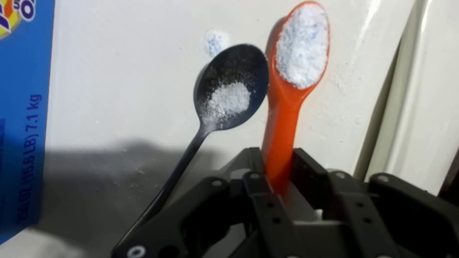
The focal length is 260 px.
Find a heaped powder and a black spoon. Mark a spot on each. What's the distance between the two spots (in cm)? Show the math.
Heaped powder: at (302, 45), depth ≈ 14.6 cm
Black spoon: at (238, 65), depth ≈ 15.3 cm
Gap across the image ≈ 3.6 cm
Depth gap = 15.3 - 14.6 = 0.7 cm
Total distance = sqrt(gap across the image^2 + depth gap^2) = sqrt(3.6^2 + 0.7^2) = 3.7 cm
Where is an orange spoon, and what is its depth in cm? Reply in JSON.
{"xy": [285, 97], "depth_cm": 15.3}
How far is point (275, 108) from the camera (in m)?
0.159
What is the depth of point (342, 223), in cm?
8.9
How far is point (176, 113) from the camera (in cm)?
16.9
